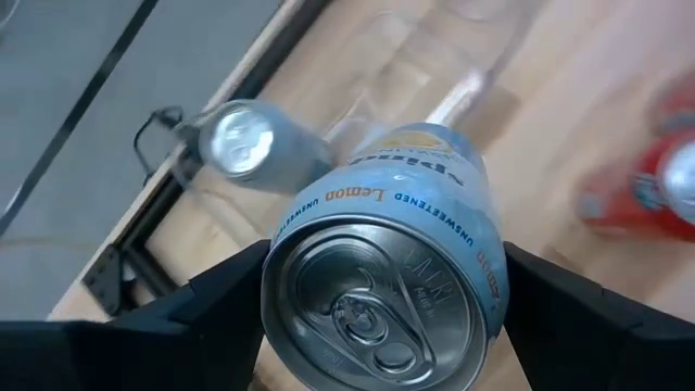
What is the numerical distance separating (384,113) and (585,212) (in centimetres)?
19.6

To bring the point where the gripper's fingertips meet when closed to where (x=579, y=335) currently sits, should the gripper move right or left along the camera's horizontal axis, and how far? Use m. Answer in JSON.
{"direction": "right", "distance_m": 0.035}

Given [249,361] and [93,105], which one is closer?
[249,361]

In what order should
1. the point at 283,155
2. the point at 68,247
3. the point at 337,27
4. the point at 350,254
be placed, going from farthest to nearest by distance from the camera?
the point at 68,247 > the point at 337,27 > the point at 283,155 > the point at 350,254

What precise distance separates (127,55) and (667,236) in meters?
1.94

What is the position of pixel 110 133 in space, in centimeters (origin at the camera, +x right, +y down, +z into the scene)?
(-108.6, -29.6, 157.1)

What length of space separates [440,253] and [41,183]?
2.19m

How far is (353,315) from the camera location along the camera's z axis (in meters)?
0.08

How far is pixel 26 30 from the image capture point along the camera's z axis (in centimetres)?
177.0

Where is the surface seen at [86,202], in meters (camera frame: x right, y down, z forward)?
(-1.199, 0.017, 1.577)

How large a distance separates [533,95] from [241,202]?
0.31m

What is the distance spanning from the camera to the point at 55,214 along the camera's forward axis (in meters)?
1.62

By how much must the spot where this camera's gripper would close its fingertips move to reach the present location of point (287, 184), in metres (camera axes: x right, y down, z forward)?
(-0.061, -0.031, 0.173)

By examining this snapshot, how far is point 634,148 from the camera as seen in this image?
11.43 inches

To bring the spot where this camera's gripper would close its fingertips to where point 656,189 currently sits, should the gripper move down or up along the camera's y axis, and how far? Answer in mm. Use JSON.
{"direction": "up", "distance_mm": 24}

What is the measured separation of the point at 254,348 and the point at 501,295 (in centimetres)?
6.1

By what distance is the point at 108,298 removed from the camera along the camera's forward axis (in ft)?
1.28

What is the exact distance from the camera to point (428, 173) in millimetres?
87

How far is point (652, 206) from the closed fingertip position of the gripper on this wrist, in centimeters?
17.5

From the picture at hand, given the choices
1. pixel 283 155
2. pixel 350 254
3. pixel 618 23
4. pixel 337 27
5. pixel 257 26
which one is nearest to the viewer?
pixel 350 254

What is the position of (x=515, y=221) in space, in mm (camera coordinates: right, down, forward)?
(146, 20, 310)

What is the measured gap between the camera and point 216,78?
1.43 meters

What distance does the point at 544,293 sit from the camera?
0.256ft

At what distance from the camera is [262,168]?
0.24m

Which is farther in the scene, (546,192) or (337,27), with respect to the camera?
(337,27)

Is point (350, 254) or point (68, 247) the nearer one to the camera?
point (350, 254)

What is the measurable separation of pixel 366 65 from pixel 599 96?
0.698ft
